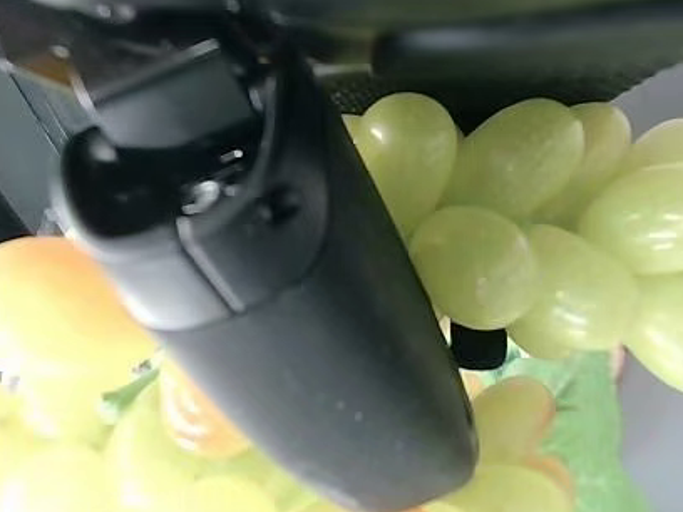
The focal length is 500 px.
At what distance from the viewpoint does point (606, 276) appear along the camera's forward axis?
83 mm

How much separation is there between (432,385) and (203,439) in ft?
0.12

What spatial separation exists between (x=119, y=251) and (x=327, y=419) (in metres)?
0.03

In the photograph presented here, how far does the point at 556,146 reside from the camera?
0.09 m

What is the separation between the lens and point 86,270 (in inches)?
3.08

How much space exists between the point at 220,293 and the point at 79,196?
0.02 m

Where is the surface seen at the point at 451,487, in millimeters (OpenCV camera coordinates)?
(18, 38, 80)

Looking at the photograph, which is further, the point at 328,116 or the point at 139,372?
the point at 139,372

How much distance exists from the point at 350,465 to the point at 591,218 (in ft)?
0.20

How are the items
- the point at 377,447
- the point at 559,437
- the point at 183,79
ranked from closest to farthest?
the point at 183,79
the point at 377,447
the point at 559,437

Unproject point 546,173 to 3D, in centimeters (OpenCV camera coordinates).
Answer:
(3.6, -1.5, 8.6)

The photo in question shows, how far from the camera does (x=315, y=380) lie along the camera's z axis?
2.32 inches

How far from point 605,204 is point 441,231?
0.109 feet

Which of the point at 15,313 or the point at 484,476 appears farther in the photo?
the point at 484,476

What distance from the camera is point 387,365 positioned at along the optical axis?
0.206 feet

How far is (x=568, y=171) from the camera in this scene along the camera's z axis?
0.09 metres

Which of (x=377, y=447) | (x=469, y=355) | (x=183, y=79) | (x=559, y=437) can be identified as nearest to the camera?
(x=183, y=79)

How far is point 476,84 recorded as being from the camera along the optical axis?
0.07 m

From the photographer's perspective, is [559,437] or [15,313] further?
[559,437]

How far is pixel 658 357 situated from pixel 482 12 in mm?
76

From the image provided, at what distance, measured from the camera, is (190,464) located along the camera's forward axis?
0.09 metres

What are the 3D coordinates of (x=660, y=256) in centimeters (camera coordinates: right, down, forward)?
(5.6, 0.0, 8.3)

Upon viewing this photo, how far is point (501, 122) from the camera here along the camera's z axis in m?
0.09
